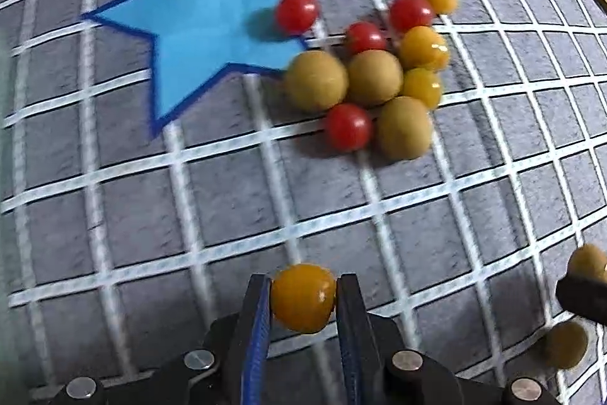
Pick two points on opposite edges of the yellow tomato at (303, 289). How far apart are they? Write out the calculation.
Real size: about 2.2 cm
Edges: (303, 263), (303, 334)
Size in the image = 334 - 263 = 71 px
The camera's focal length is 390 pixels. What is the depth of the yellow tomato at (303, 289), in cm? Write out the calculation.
Depth = focal length * real size / size in the image = 390 * 2.2 / 71 = 12.1 cm
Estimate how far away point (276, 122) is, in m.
0.168
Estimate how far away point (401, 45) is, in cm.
17.5
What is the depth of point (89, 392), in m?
0.063
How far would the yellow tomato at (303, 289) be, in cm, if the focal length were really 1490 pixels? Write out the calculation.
Depth = focal length * real size / size in the image = 1490 * 2.2 / 71 = 46.2 cm
